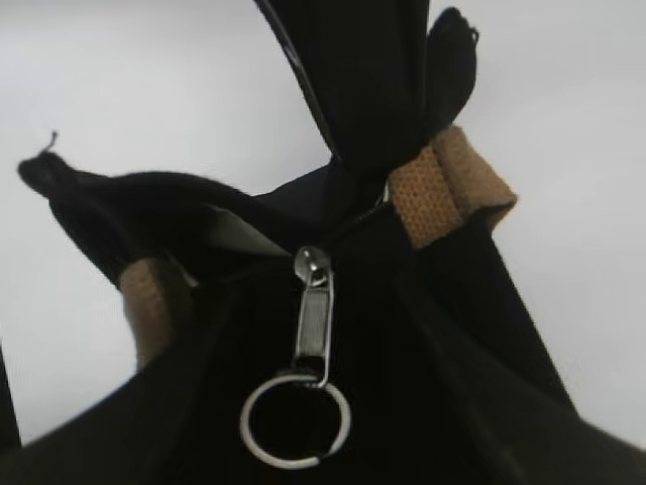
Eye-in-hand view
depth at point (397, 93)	12.6 centimetres.
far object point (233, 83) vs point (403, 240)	Point (233, 83).
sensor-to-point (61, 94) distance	33.9 centimetres.
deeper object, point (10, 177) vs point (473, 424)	Point (10, 177).
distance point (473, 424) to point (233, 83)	32.7 centimetres.
